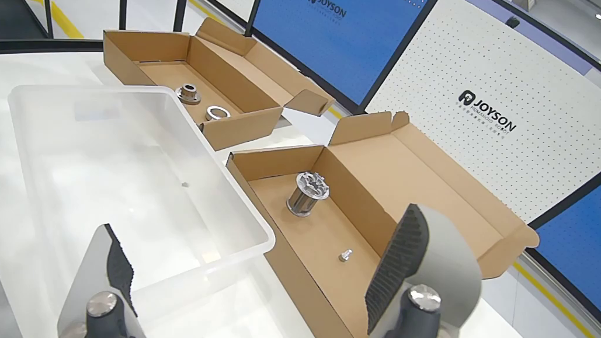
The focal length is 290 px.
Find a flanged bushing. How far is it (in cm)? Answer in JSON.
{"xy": [188, 93], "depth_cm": 56.3}
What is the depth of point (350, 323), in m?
0.366
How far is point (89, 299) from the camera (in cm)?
8.2
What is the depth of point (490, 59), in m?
1.616
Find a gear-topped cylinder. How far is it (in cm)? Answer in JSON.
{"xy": [306, 193], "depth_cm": 43.6}
